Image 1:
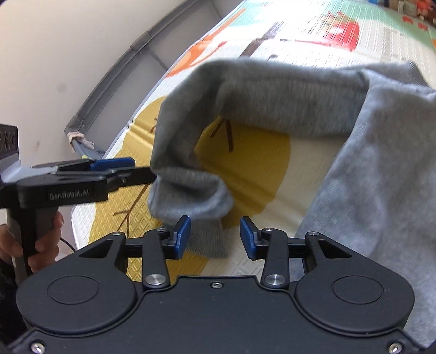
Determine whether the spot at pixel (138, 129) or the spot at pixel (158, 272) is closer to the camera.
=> spot at pixel (158, 272)
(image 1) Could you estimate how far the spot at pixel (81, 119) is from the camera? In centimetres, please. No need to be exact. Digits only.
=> 105
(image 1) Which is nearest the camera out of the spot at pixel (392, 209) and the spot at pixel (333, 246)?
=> spot at pixel (333, 246)
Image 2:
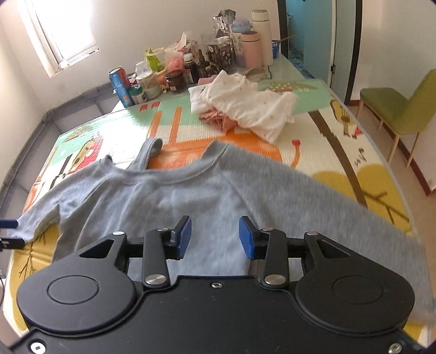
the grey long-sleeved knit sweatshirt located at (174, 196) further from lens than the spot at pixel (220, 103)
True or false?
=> false
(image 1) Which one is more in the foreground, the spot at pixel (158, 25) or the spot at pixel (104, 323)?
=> spot at pixel (104, 323)
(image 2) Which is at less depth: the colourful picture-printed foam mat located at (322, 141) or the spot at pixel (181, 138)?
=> colourful picture-printed foam mat located at (322, 141)
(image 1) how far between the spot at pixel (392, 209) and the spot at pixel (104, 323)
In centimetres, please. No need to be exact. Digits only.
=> 20
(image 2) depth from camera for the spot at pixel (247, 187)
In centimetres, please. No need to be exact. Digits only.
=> 36
